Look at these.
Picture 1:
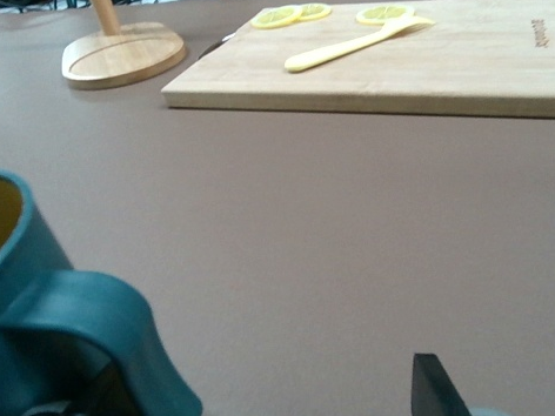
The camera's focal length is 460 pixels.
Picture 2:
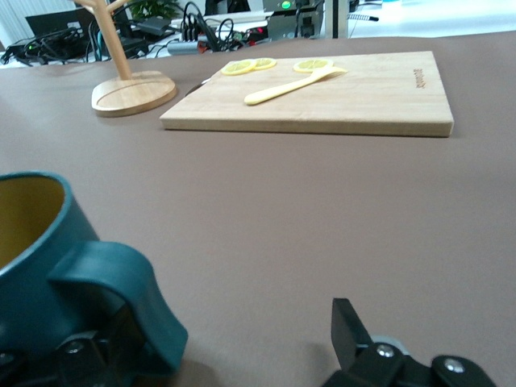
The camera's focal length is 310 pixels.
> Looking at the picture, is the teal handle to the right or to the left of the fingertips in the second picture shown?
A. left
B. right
A
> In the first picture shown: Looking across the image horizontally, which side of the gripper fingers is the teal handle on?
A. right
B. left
B
